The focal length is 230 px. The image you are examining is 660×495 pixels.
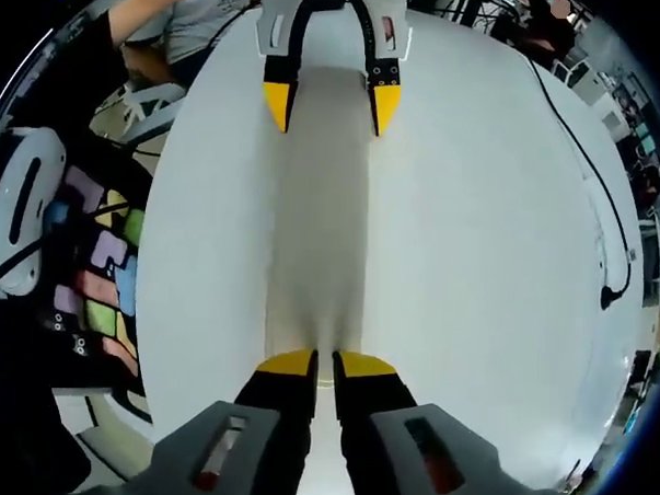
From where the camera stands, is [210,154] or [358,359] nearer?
[358,359]

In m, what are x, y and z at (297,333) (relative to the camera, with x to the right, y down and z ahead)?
(-0.019, 0.049, 0.124)

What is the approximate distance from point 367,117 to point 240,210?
120mm

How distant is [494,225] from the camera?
0.536ft

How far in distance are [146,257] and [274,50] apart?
19.9 centimetres

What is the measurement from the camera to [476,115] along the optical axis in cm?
18.5

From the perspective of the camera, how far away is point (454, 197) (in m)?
0.167

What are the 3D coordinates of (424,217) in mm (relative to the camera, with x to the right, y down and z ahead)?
(71, -23, 165)

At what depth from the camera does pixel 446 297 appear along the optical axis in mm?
154

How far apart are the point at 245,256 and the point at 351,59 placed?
23.9 cm

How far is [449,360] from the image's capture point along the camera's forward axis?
0.145 metres

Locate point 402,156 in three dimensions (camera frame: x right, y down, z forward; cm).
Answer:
(6.0, -7.5, 17.4)

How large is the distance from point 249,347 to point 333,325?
71 millimetres

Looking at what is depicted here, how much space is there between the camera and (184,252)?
0.527 feet

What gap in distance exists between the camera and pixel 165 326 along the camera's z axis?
15.0cm

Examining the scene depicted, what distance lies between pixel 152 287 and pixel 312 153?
0.172m

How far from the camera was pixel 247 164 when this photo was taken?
0.173m

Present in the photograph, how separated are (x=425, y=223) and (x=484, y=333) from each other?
10.4 cm

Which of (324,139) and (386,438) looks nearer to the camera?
(386,438)

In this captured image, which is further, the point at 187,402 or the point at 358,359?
the point at 187,402

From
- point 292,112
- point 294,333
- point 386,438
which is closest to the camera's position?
point 386,438

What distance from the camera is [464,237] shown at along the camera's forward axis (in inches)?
6.37

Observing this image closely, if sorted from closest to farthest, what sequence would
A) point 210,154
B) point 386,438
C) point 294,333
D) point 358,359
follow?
point 386,438 → point 358,359 → point 294,333 → point 210,154
